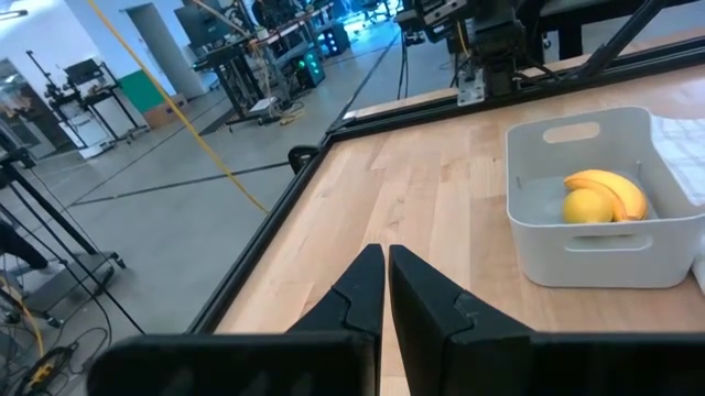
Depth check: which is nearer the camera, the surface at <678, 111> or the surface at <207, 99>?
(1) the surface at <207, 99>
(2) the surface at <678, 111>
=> 2
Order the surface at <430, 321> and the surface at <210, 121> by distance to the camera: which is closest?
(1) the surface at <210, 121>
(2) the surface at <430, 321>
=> 2
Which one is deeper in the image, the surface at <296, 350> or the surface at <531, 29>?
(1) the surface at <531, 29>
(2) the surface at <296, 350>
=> 1
